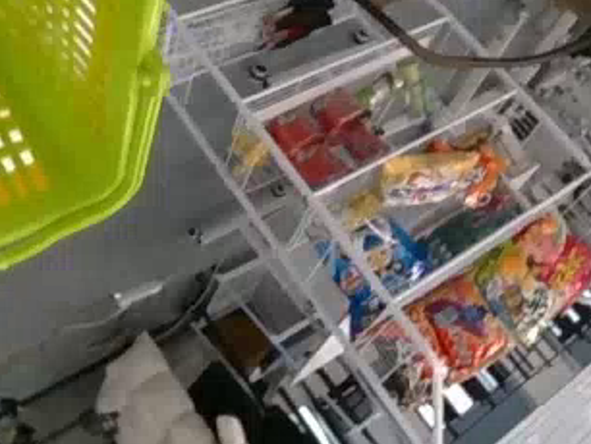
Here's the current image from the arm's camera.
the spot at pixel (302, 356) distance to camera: 382 cm.
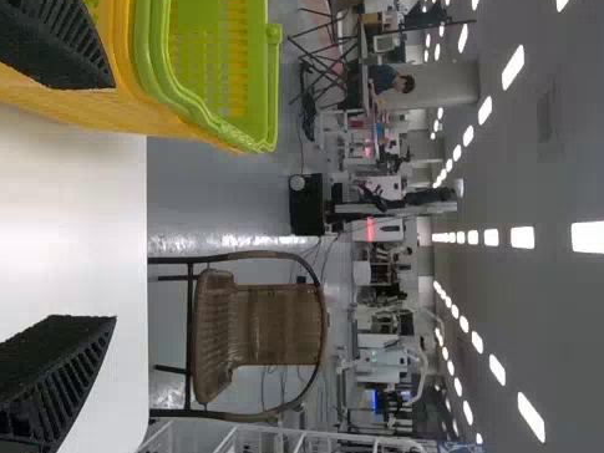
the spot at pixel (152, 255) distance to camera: 209 cm.
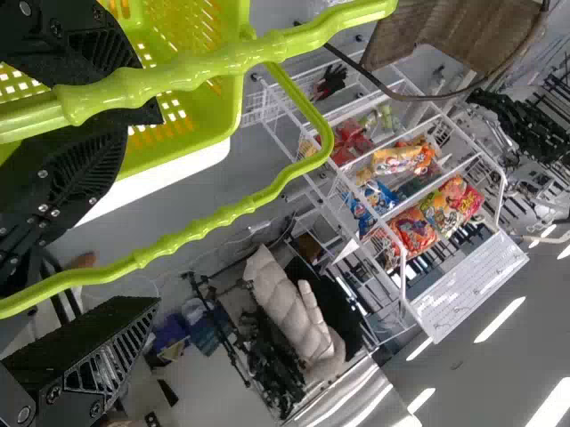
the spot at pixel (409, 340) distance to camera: 849 cm.
